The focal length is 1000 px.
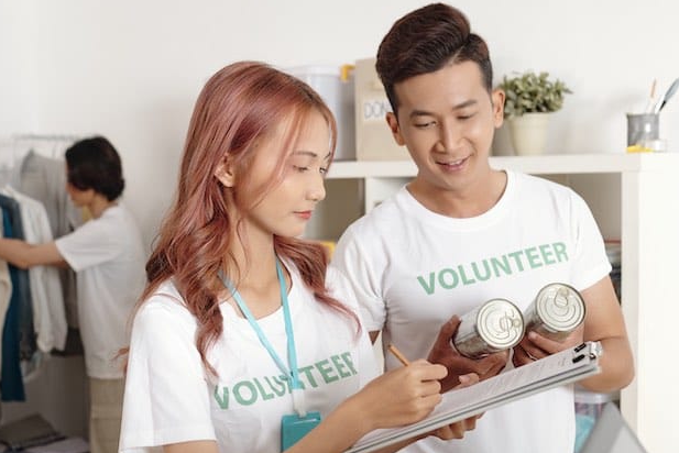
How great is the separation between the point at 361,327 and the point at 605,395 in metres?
1.18

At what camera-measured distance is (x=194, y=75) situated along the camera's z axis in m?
4.00

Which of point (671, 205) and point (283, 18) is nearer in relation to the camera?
point (671, 205)

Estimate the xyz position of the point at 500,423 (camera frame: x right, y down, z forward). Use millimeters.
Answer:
(273, 337, 1715)

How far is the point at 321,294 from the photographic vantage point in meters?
1.57

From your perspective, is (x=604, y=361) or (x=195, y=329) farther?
(x=604, y=361)

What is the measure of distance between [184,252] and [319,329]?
0.24 m

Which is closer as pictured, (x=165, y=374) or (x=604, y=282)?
(x=165, y=374)

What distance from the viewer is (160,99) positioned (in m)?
4.14

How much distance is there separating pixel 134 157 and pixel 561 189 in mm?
2764

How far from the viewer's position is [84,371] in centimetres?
451

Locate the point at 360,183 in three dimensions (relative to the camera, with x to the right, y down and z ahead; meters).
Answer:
(0.06, -0.14, 3.14)

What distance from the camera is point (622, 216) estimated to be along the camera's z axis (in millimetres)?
2491

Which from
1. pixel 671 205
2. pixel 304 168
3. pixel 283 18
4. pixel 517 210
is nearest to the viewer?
pixel 304 168

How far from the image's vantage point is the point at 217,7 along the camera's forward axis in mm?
3865

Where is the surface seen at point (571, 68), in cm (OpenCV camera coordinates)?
(64, -44, 286)

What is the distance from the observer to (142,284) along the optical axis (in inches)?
149

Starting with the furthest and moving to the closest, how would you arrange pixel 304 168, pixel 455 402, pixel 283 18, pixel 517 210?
pixel 283 18
pixel 517 210
pixel 304 168
pixel 455 402

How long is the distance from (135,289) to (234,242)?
2.39 meters

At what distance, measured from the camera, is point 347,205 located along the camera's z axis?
3487 millimetres

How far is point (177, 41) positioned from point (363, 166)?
55.6 inches

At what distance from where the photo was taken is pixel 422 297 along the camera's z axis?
1.73 meters

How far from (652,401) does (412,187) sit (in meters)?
1.01
